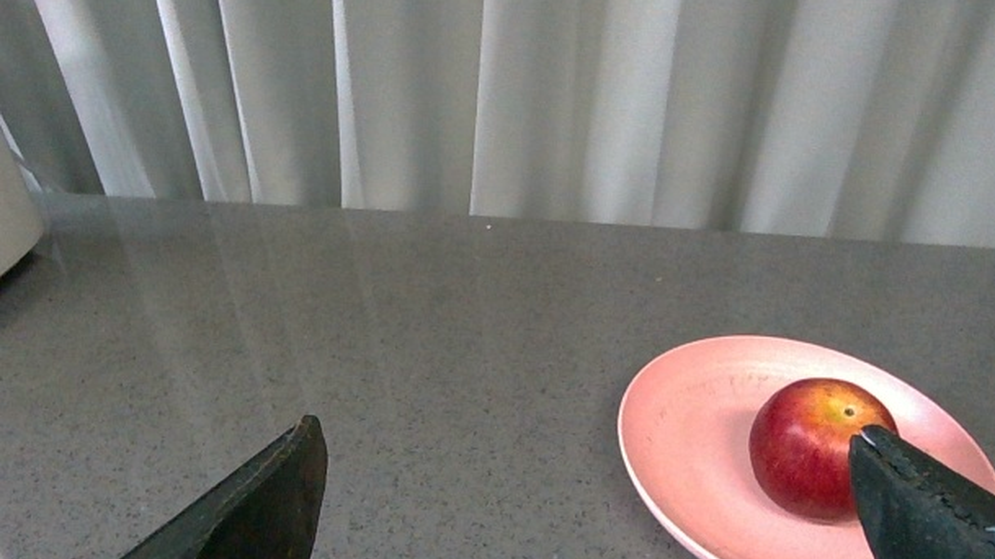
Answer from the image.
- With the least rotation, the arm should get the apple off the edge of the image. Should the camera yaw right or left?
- Left
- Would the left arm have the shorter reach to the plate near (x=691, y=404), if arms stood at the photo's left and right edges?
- No
